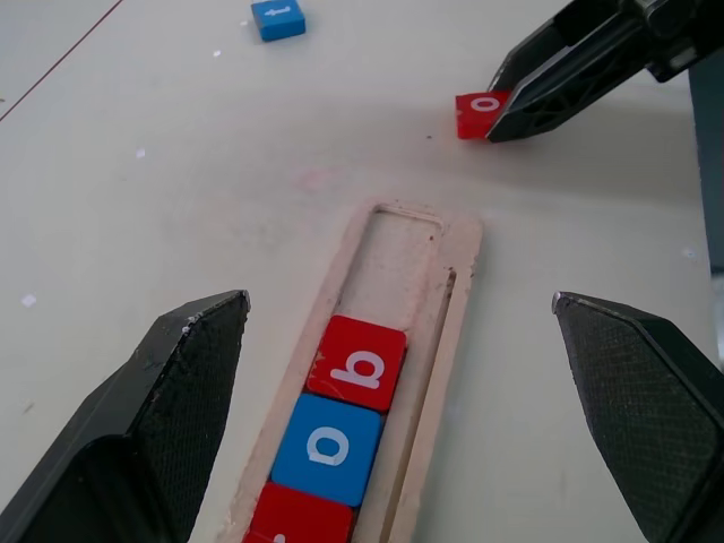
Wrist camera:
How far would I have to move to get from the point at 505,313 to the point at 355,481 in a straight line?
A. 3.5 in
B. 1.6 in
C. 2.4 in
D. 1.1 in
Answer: A
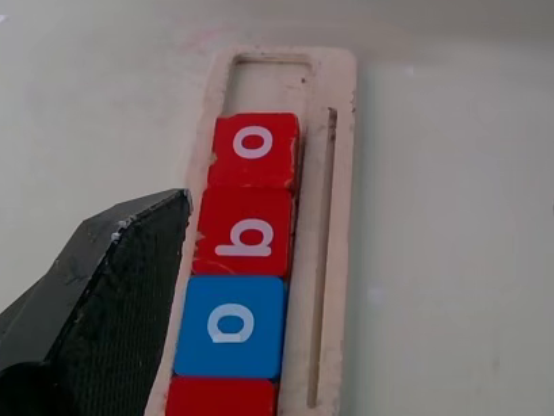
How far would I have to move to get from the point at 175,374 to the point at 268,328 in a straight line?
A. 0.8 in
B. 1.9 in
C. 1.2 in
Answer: C
